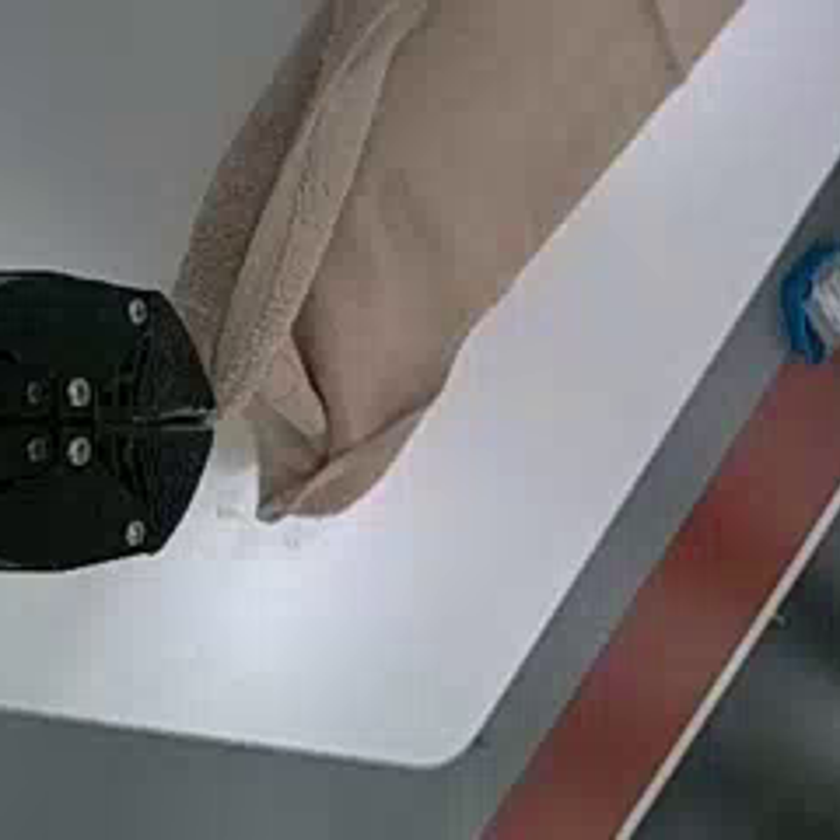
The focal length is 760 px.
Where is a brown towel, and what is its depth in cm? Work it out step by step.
Pixel: (446, 117)
Opposite edges: (273, 86), (519, 272)
Size in pixels = sqrt((519 - 273)^2 + (272 - 86)^2) = 308 px
Real size ≈ 17.1 cm
Distance = focal length * real size / size in pixels = 760 * 17.1 / 308 = 42.2 cm
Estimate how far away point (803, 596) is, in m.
3.021
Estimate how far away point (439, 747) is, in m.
0.613
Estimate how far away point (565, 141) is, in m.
0.439
